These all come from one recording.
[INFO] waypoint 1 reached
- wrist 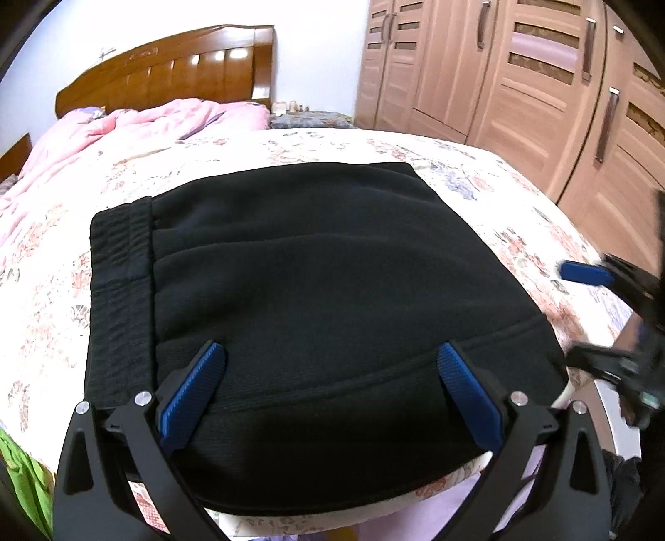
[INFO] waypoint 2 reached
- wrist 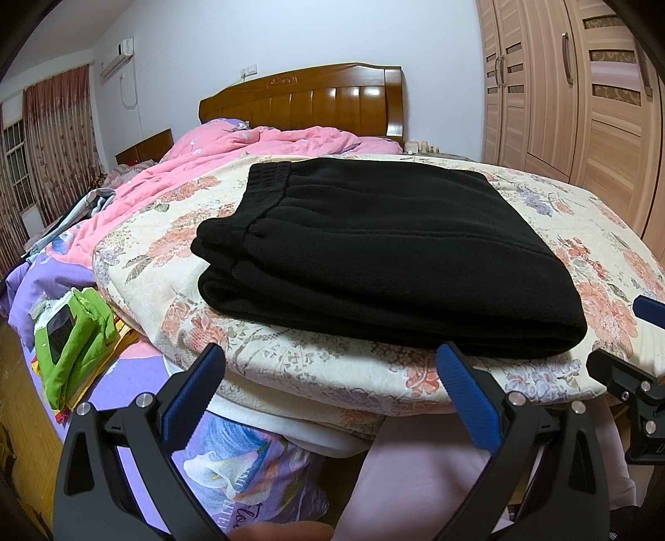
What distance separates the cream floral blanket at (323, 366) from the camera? Around 16.3 cm.
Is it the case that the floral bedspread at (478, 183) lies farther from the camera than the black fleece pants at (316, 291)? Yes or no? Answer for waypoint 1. yes
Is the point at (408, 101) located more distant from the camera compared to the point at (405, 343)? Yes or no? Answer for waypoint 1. yes
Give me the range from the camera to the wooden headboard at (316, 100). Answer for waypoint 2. The depth is 154.2 cm.
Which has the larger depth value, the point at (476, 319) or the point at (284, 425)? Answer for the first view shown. The more distant is the point at (476, 319).
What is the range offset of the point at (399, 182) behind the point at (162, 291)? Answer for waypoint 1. My estimate is 12.1 cm.
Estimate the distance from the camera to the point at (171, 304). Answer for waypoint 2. Around 21.8 cm.
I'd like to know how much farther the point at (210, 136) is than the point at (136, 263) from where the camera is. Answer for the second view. About 110.6 cm further away.
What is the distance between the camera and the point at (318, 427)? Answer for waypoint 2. Maybe 22.2 cm.
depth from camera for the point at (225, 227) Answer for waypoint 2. About 16.6 cm.
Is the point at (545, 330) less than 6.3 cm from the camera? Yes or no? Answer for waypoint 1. no
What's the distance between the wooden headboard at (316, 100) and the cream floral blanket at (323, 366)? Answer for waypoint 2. They're about 190.2 cm apart.
